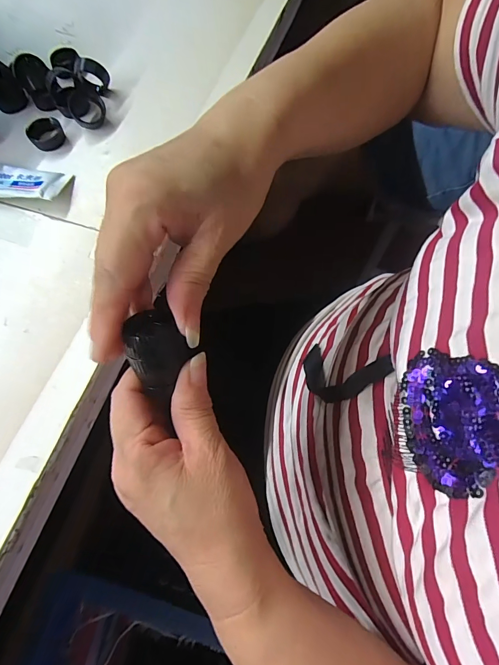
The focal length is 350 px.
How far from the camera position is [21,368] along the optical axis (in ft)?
0.769

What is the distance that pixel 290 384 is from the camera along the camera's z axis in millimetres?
348

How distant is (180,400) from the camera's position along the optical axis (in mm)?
180

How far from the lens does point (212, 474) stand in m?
0.167

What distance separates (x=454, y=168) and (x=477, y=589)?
24.41 inches

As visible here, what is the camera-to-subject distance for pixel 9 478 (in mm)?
210

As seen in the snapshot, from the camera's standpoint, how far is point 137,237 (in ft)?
0.489

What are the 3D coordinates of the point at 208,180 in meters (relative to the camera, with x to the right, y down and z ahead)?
(-0.018, -0.066, 0.154)

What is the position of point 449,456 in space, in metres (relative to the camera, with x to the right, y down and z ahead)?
(0.099, 0.061, 0.175)

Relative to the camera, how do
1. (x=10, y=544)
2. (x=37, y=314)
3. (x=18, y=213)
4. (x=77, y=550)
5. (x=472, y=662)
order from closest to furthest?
(x=472, y=662)
(x=10, y=544)
(x=37, y=314)
(x=18, y=213)
(x=77, y=550)

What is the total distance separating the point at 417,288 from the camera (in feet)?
0.738

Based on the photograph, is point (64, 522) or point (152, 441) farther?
point (64, 522)

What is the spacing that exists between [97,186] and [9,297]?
111mm

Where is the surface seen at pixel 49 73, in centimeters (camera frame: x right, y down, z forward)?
(-17.4, -22.5, 30.5)

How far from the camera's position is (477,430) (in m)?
0.171

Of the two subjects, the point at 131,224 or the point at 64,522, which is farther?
the point at 64,522

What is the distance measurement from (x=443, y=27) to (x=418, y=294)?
0.180m

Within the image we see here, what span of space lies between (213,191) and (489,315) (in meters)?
0.146

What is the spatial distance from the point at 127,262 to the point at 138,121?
0.241 metres

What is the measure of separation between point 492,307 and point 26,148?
1.202 feet

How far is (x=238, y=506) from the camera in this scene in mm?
167

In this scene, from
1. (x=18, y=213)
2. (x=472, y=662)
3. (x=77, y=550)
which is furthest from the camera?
(x=77, y=550)

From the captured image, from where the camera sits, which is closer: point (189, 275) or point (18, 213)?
point (189, 275)
